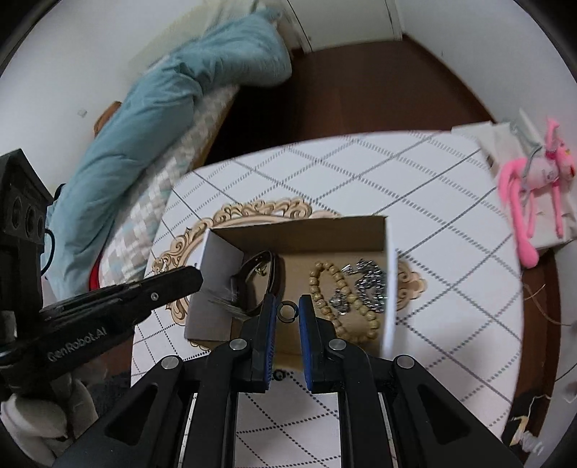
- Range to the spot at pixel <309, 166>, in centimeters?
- The estimated depth of the spot at pixel <309, 166> from the camera is 29.6 cm.
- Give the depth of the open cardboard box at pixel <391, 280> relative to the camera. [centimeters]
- The depth of the open cardboard box at pixel <391, 280> is 13.8 cm.
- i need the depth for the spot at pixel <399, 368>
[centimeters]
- Relative to the camera, the spot at pixel <399, 368> sits at a depth of 6.3 cm.
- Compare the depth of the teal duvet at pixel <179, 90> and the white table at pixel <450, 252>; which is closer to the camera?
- The nearer to the camera, of the teal duvet at pixel <179, 90> and the white table at pixel <450, 252>, is the white table.
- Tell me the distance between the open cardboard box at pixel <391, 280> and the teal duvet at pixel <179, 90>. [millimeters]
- The distance from the open cardboard box at pixel <391, 280> to the teal duvet at pixel <179, 90> is 627 mm.
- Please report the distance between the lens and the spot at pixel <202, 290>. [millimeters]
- The distance between the lens and the spot at pixel <202, 290> is 208 mm.
